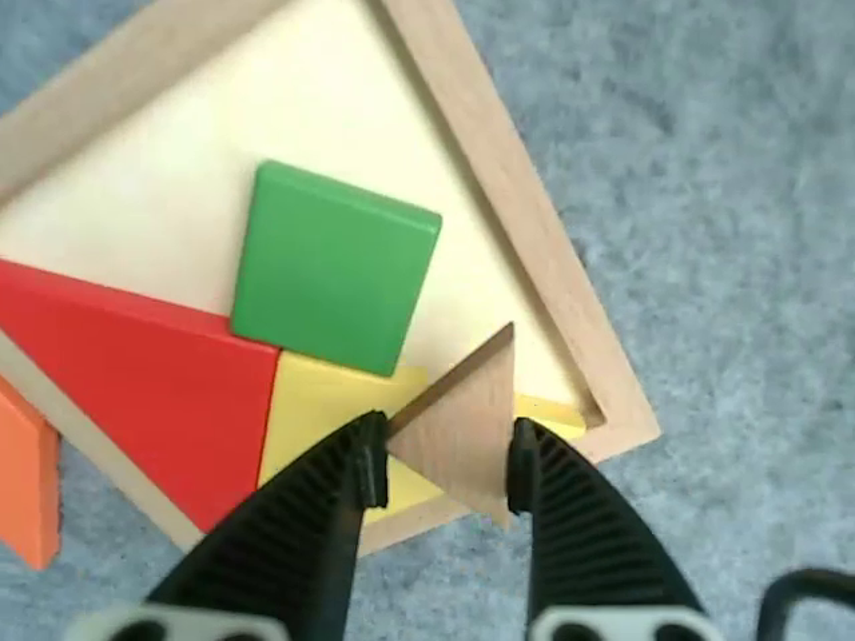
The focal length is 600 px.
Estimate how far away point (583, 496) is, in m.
0.099
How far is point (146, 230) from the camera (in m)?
0.121
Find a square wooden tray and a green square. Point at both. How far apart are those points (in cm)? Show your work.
Square wooden tray: pixel (535, 227), depth ≈ 11.3 cm
Green square: pixel (335, 267), depth ≈ 11.7 cm
Offset across the image ≈ 3.9 cm
Depth offset = 11.7 - 11.3 = 0.4 cm
Straight-line distance = sqrt(offset across the image^2 + depth offset^2) = sqrt(3.9^2 + 0.4^2) = 3.9 cm
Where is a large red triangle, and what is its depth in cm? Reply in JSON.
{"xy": [148, 375], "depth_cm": 12.9}
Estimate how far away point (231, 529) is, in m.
0.088
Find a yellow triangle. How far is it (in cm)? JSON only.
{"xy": [314, 421], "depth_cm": 13.3}
